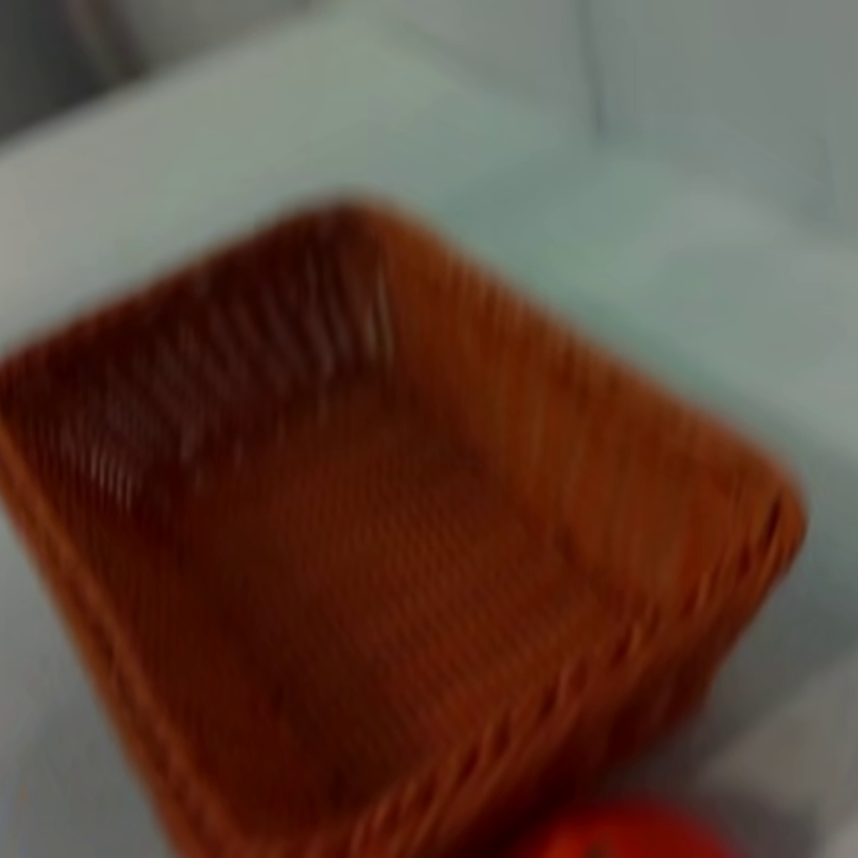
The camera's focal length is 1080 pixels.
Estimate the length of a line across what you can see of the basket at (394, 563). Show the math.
Actual span ~ 21.4 cm
Edges: (94, 676), (660, 390)
Span in the image = sqrt((660 - 94)**2 + (676 - 390)**2) = 634 px
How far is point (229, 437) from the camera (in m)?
0.527
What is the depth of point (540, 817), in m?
0.343
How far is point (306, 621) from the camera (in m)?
0.448
